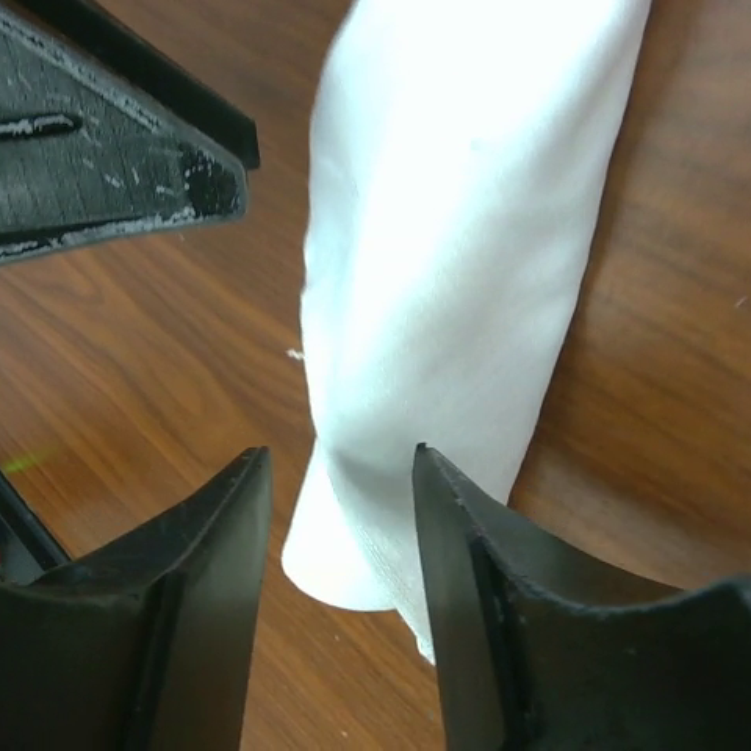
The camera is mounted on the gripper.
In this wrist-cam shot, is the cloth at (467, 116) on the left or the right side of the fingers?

Right

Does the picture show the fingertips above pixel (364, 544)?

Yes

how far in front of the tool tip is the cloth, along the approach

Approx. 49mm

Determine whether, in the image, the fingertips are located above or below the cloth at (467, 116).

Below

